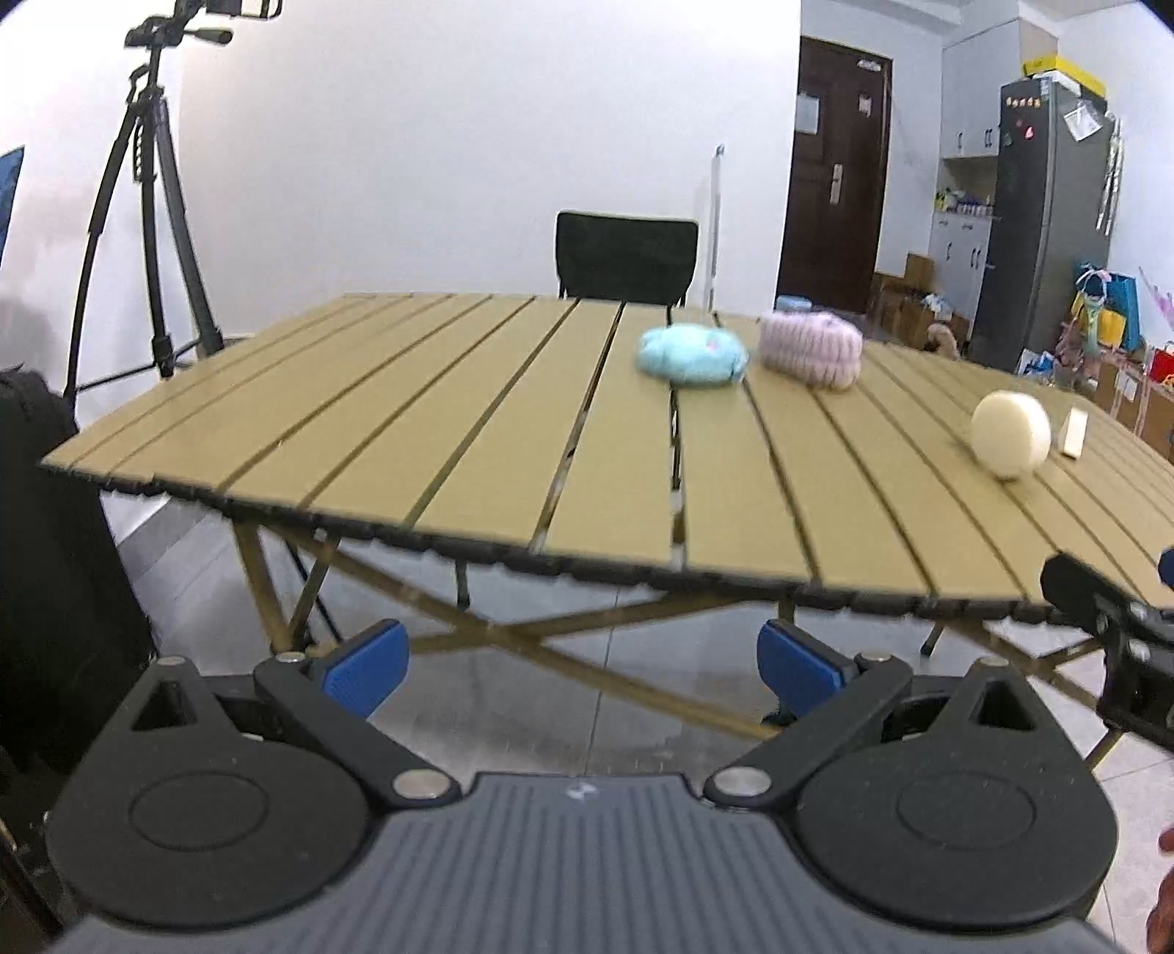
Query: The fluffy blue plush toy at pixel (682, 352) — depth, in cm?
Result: 40.0 centimeters
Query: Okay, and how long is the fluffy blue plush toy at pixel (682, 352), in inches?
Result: 3.5 inches
